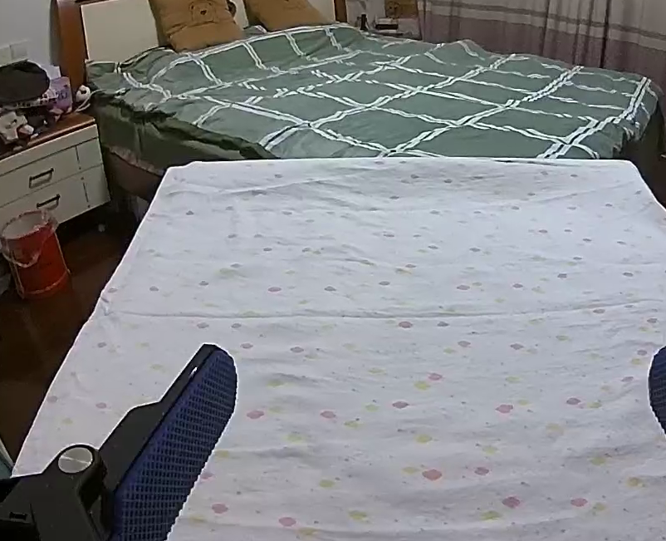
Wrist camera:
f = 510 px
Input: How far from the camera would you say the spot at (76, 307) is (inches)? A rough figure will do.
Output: 68 inches
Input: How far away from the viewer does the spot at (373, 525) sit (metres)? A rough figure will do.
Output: 0.27 metres
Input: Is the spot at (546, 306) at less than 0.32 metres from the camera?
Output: no
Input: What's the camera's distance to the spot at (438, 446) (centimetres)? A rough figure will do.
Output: 31 centimetres
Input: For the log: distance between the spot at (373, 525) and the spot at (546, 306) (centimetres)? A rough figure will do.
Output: 26 centimetres
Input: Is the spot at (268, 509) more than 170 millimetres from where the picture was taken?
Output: yes
